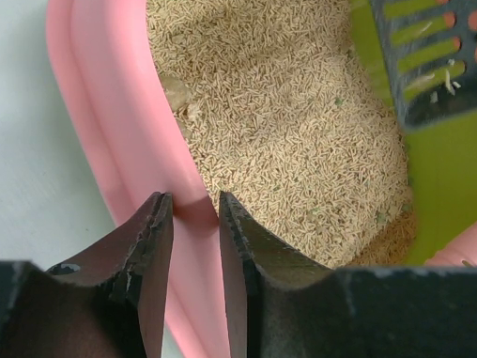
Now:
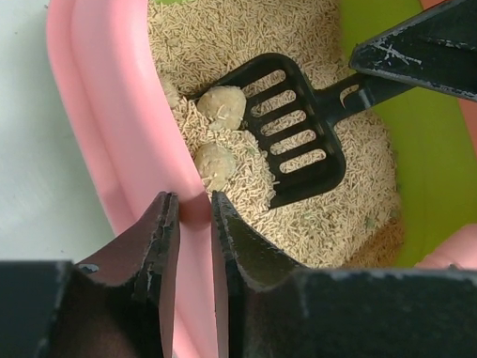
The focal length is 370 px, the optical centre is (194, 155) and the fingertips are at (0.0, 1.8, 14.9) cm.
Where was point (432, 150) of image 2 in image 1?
[447, 145]
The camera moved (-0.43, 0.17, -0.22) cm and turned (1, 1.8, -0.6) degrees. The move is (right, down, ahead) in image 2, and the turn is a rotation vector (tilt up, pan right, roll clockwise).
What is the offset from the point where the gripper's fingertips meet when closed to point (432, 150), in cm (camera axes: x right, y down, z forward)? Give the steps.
In image 1: (447, 145)
Lens distortion: small
With the camera's turn undone = (447, 145) rotated by (-1, -1.8, 0.6) degrees = (430, 154)
Disparity in y = 154 - 150 = 4 px, too small to triangulate
Estimated depth ≈ 31.3 cm
Right of the camera ≈ 20.4 cm
Down from the camera ≈ -0.4 cm
From the fingertips = (right, down, depth) - fingertips = (20.4, -0.4, 31.3) - (0.0, 1.8, 14.9) = (20.4, -2.2, 16.4) cm
Between the fingers? no
